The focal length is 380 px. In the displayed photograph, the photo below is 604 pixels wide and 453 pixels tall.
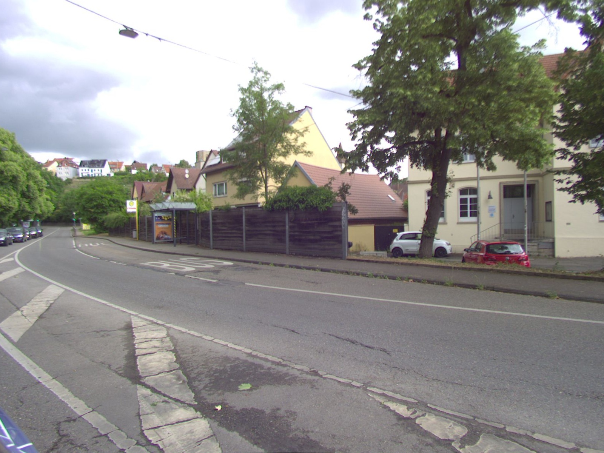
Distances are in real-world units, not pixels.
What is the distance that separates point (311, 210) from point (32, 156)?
64109 millimetres

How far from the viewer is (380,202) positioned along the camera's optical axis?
34.5 meters

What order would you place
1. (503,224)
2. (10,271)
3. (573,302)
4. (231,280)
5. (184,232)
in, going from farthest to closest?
(184,232) > (503,224) > (10,271) > (231,280) > (573,302)

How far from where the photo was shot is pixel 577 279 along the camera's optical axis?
8.77m

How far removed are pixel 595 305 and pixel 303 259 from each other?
8.84 meters

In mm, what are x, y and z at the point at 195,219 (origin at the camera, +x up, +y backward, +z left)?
(409, -23492, 6692)

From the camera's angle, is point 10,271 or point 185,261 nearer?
point 10,271

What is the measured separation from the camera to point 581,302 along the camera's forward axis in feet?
22.8

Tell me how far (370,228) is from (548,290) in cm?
1894

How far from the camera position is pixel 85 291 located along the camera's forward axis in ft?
28.1

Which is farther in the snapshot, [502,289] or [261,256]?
[261,256]

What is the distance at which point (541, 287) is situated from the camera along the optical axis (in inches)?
308

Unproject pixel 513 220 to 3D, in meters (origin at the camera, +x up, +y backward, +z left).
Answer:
(0.36, -24.00, -13.24)

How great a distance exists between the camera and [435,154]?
14.7 m

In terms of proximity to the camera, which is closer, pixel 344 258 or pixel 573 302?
pixel 573 302

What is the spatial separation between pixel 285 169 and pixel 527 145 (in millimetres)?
9888

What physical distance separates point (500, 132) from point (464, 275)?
7.41 meters

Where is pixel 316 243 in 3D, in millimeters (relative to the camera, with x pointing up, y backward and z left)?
(-632, -14676, -544)

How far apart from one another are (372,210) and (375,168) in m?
14.9

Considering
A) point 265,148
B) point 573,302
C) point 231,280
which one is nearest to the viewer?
point 573,302

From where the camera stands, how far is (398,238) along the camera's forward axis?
2334 cm

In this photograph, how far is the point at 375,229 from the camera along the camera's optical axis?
2663 centimetres

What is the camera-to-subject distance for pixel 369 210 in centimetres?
3123
